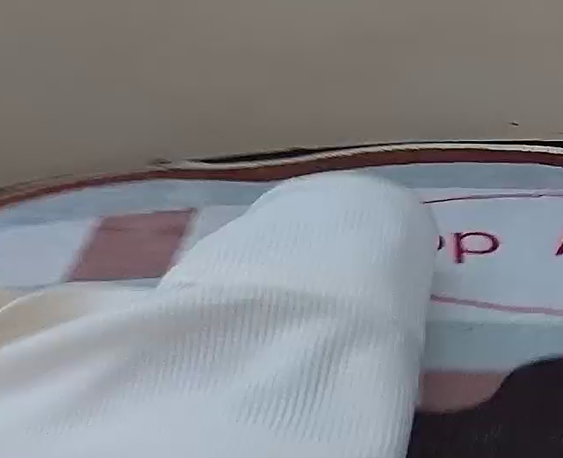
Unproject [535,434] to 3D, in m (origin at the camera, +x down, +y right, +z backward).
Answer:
(0.068, 0.092, -0.206)

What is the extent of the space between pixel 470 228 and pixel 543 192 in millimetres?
48

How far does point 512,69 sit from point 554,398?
0.21 meters

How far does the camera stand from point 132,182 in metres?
0.40

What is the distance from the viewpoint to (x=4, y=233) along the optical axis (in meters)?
0.39

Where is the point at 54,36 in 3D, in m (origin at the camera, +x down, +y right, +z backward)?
(-0.128, -0.138, -0.378)

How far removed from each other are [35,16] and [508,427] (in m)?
0.35

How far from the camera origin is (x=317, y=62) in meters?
0.37

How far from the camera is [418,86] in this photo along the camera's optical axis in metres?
0.37

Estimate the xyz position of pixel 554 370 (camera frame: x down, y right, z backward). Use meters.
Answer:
(0.049, 0.105, -0.223)

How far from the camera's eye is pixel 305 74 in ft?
1.23

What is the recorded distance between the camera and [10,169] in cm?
43.8

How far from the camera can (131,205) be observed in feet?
1.24

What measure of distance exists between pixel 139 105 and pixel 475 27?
8.31 inches

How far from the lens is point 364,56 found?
0.36m

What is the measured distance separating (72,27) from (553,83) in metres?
0.29

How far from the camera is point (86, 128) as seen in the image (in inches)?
16.24

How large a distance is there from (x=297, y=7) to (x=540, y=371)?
0.24 meters
